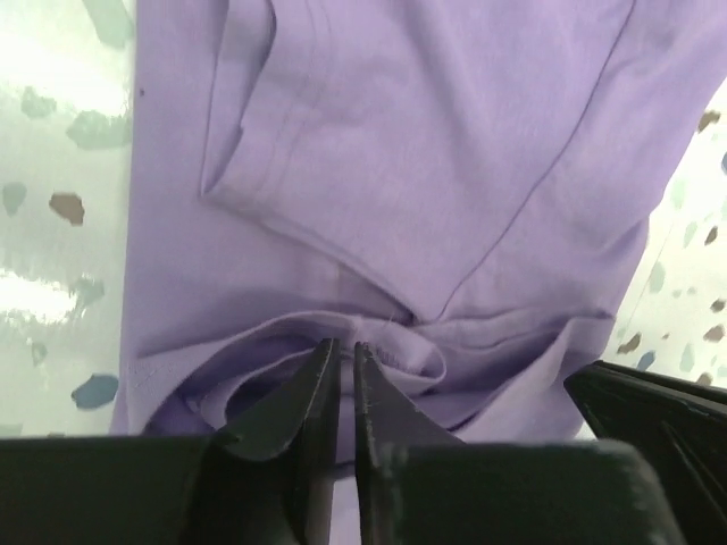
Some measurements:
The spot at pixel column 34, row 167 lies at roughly 14 centimetres from the camera.
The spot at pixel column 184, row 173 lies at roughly 15 centimetres from the camera.
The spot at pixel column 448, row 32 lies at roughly 16 centimetres from the camera.
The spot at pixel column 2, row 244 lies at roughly 14 centimetres from the camera.
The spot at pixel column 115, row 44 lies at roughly 14 centimetres from the camera.
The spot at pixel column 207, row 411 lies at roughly 16 centimetres from the camera.
